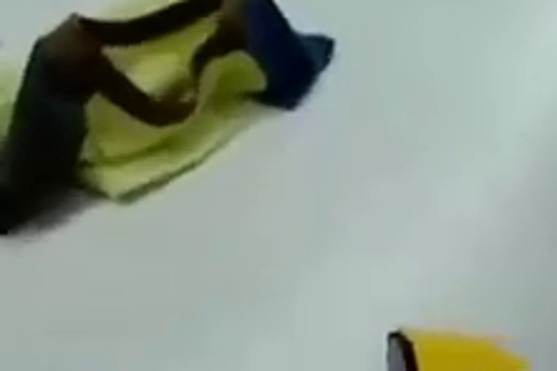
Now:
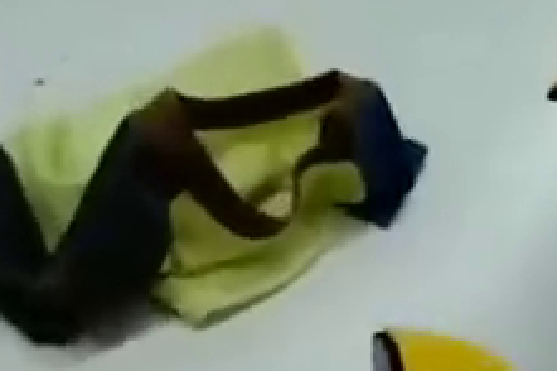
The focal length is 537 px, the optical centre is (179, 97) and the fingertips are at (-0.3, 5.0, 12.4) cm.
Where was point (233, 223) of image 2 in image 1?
[144, 116]
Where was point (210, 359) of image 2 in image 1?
[135, 227]
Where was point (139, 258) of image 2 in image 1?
[60, 151]
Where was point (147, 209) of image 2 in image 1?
[63, 112]
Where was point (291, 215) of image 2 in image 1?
[193, 103]
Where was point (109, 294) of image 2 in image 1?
[45, 186]
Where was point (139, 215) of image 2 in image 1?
[57, 117]
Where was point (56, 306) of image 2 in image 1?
[3, 198]
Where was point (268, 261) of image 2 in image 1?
[181, 145]
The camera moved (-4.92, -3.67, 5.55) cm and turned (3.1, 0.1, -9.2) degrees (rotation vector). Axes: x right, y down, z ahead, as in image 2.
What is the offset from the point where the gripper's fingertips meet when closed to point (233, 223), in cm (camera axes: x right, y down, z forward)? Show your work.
Same point in image 1: (144, 116)
Lens distortion: small
Without the rotation = (144, 116) rotated by (-3.1, -0.1, 9.2) degrees = (138, 139)
Shift in x = 138 - 233 = -95 px
Pixels from centre = 138 - 179 = -41 px
Depth = (focal length * move right - pixels from centre * move ahead) / shift = (537 * (-4.92) - (-41) * 5.55) / (-95) = (-2642.04 - (-227.55)) / (-95) = -2414.49 / (-95) = 25.4 cm
Right of the camera = (x - centre x) * depth / focal length = (233 - 179) * 25.4 / 537 = 2.6 cm
Down from the camera = (y - centre y) * depth / focal length = (223 - 97) * 25.4 / 537 = 6.0 cm
Offset = (right, down, depth) - fingertips = (2.6, 6.0, 25.4) - (-0.3, 5.0, 12.4) = (2.9, 1.0, 13.0) cm
Between the fingers? no
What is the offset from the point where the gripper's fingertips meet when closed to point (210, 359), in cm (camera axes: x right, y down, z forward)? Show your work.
Same point in image 1: (135, 227)
Lens distortion: too large to triangulate
Estimated depth: about 21.6 cm
Right of the camera: about 1.4 cm
Down from the camera: about 11.5 cm
Offset = (right, down, depth) - fingertips = (1.4, 11.5, 21.6) - (-0.3, 5.0, 12.4) = (1.7, 6.5, 9.2) cm
Between the fingers? no
